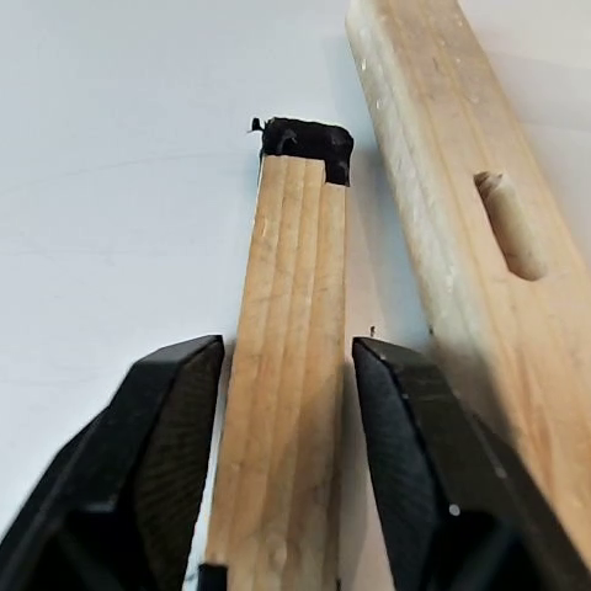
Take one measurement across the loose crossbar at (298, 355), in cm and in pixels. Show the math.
True span ≈ 2.7 cm
Edge pixels: (234, 353), (344, 357)
Span in pixels = √((344 - 234)² + (357 - 353)²) = 110 px
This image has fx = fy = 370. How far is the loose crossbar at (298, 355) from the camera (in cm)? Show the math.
Depth = focal length × true span / span in pixels = 370 × 2.7 / 110 = 9.1 cm
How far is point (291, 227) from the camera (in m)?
0.104
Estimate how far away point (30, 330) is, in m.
0.094
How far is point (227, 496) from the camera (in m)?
0.076
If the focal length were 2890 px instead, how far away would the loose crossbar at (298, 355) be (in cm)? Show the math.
Depth = focal length × true span / span in pixels = 2890 × 2.7 / 110 = 70.9 cm
